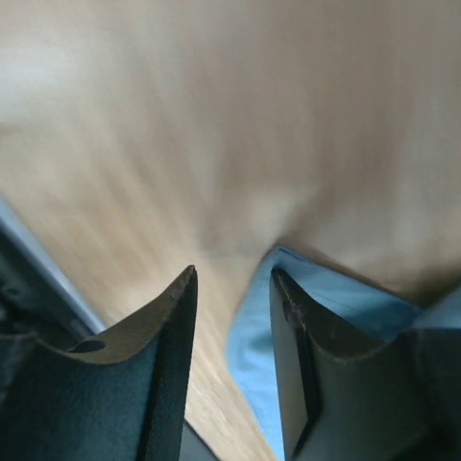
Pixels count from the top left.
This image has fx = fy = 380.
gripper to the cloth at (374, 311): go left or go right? right
